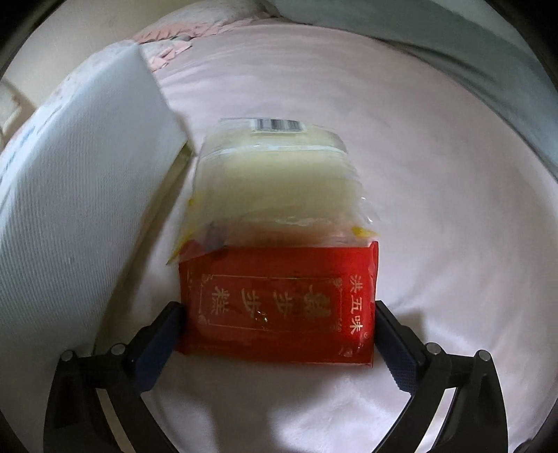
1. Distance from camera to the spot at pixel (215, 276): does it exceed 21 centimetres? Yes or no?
No
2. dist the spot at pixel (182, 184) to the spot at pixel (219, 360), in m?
About 0.141 metres, straight-line.
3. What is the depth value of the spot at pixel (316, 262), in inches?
About 3.9 inches.
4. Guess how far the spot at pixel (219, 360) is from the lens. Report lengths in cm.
11.9 centimetres, roughly.
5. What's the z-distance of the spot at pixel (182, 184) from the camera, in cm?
Roughly 16.7 centimetres.
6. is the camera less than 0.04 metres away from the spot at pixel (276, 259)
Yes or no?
No
